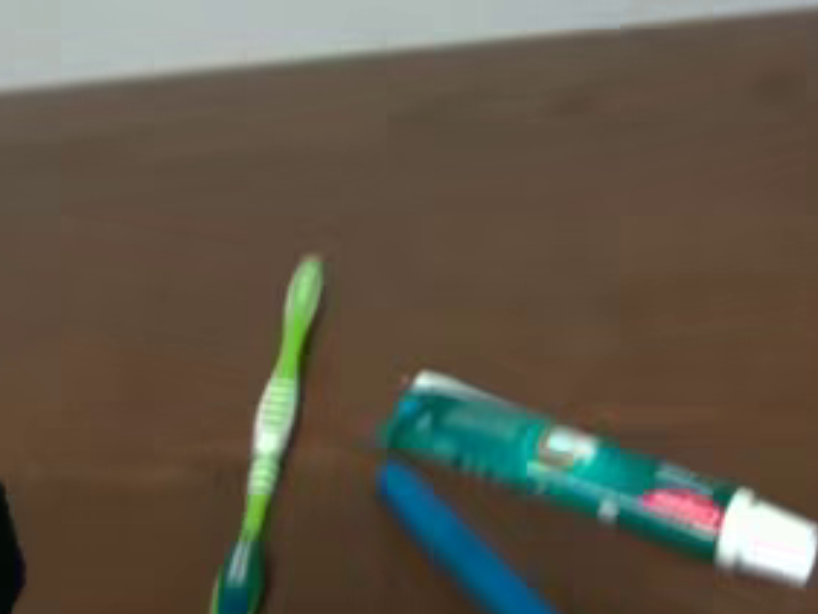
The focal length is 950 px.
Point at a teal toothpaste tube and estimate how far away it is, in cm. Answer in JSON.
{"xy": [455, 426], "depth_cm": 31.5}
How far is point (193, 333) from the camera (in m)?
0.392
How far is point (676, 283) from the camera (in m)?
0.385
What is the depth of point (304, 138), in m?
0.530
